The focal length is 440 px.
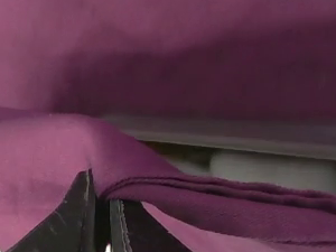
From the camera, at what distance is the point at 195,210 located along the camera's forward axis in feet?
0.419

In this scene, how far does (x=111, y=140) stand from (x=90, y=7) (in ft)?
0.500

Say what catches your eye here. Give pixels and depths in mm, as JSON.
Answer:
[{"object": "steel tray", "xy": [278, 139], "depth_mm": 235}]

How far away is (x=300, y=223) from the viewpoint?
13.7 centimetres

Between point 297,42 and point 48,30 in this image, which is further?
point 48,30

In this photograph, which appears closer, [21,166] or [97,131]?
[97,131]

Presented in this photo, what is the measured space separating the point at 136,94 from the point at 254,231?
181 millimetres

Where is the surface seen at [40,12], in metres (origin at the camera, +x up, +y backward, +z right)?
(0.080, -0.302, -0.090)

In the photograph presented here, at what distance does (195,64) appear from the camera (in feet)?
0.860

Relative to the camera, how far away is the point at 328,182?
0.227 metres

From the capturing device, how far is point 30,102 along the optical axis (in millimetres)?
367

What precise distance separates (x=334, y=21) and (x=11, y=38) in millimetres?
234

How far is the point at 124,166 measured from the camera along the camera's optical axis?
5.47 inches

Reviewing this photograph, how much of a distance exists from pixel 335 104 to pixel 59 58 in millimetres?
187

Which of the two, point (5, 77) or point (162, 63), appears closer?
point (162, 63)

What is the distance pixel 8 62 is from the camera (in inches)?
13.91

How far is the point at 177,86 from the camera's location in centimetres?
27.8

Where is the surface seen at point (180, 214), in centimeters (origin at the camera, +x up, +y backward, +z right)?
(-2.5, -12.7, 0.3)
